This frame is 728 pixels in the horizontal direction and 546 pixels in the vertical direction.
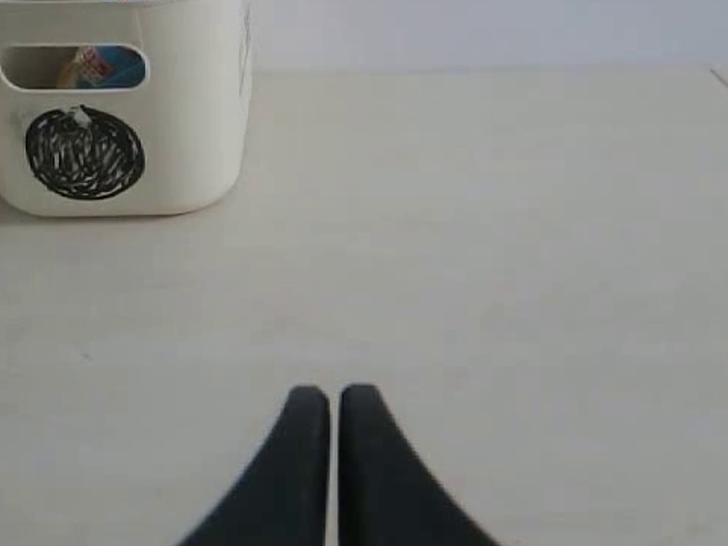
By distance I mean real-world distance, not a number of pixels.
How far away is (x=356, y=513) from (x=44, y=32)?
1.217 ft

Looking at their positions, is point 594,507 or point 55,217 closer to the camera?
point 594,507

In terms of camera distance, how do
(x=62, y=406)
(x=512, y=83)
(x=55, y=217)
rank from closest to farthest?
1. (x=62, y=406)
2. (x=55, y=217)
3. (x=512, y=83)

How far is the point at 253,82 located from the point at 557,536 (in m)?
0.471

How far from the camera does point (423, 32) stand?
64.7 cm

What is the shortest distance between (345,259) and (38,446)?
0.194m

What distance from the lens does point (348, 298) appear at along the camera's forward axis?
16.38 inches

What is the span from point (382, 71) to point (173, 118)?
0.939 feet

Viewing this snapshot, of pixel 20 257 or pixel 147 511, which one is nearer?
pixel 147 511

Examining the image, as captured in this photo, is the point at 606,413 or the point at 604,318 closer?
the point at 606,413

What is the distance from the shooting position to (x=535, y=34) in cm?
65.4

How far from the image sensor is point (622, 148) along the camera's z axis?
1.829 feet

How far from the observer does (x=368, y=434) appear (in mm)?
99

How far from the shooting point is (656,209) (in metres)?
0.493

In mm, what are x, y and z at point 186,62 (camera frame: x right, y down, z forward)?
(-99, -117, 409)

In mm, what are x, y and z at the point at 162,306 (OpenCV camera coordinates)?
(-111, 18, 409)

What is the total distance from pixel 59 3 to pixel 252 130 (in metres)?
0.216

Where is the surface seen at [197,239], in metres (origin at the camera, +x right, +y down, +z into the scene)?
(-0.103, -0.021, 0.457)

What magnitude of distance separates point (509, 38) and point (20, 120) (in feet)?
1.372

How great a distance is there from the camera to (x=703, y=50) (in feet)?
2.208

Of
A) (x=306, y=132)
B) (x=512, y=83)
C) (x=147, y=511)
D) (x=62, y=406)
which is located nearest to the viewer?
(x=147, y=511)

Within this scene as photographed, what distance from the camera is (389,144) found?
0.559m

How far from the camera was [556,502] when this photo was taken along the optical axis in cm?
31.6
